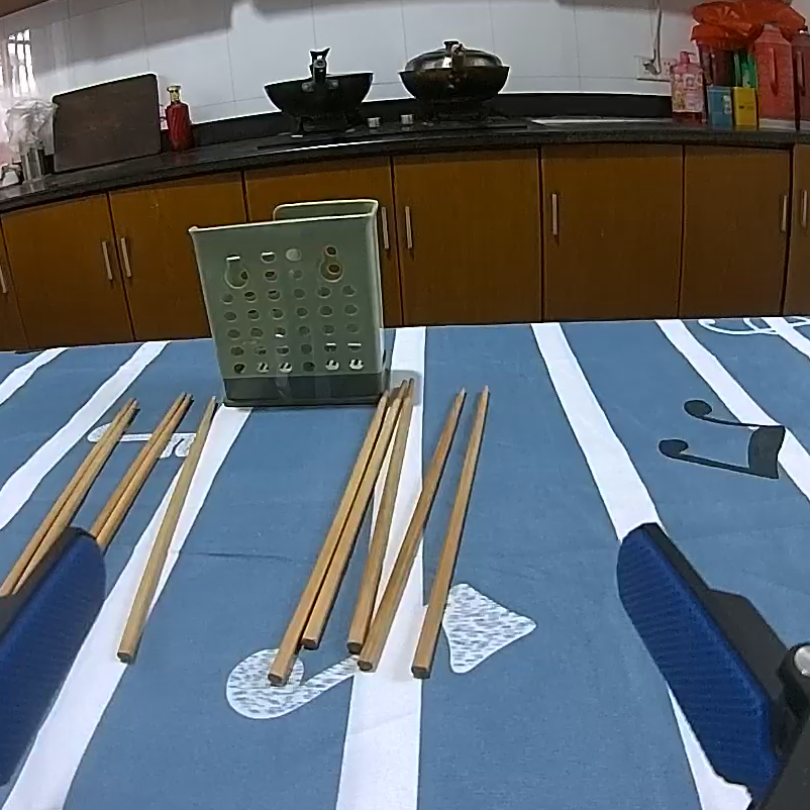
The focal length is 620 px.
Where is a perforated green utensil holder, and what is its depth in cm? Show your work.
Location: (295, 284)
Edges: (207, 309), (381, 299)
Apparent size = √((381 - 207)² + (309 - 299)²) = 174 px
True size ≈ 12.9 cm
Depth = focal length · true size / apparent size = 620 · 12.9 / 174 = 46.0 cm
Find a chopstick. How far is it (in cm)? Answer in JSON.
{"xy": [475, 438], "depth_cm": 39.9}
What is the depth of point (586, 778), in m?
0.176
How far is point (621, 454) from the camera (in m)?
0.369
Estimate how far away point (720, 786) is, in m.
0.157
